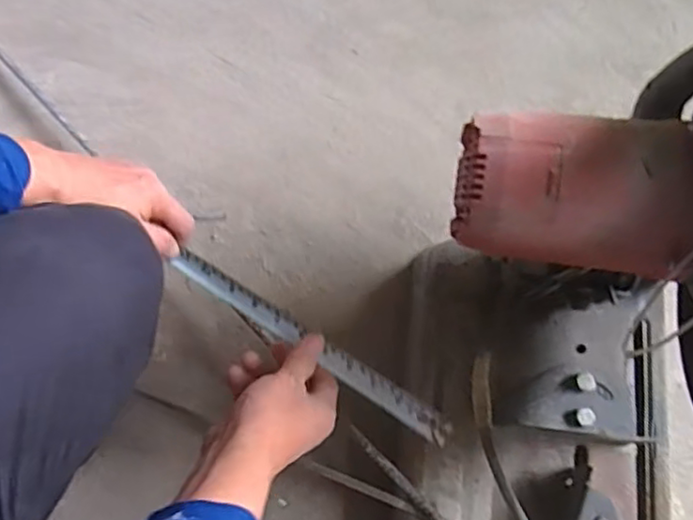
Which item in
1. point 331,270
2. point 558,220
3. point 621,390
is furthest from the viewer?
point 331,270

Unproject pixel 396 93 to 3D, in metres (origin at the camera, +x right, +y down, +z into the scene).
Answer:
(0.066, -0.220, 0.826)

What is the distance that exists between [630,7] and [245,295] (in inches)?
27.50

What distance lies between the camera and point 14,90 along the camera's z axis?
79.7cm

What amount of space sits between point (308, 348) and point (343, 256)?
0.25 m

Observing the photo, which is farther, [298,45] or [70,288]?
[298,45]

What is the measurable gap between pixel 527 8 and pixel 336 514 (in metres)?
0.70

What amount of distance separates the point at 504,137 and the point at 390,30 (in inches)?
20.99

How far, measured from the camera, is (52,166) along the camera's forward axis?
18.68 inches

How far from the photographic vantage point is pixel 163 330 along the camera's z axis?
71.6 cm

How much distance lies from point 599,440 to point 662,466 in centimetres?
6.7

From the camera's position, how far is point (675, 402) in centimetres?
70.4

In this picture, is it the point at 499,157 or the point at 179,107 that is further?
the point at 179,107

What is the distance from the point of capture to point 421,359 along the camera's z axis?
2.200 feet

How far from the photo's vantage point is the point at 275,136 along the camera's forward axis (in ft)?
2.64

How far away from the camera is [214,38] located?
2.750 ft

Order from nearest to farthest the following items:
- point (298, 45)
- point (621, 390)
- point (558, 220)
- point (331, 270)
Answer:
point (558, 220) < point (621, 390) < point (331, 270) < point (298, 45)

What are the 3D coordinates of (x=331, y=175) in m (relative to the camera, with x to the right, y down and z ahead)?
(-0.018, -0.107, 0.794)

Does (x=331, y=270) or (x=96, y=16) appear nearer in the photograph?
(x=331, y=270)

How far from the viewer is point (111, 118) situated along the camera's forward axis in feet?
2.63

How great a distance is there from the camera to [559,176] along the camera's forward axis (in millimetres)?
377

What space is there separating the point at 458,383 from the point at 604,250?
0.29 meters

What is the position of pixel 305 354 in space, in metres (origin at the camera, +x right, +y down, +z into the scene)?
(-0.033, 0.077, 0.510)
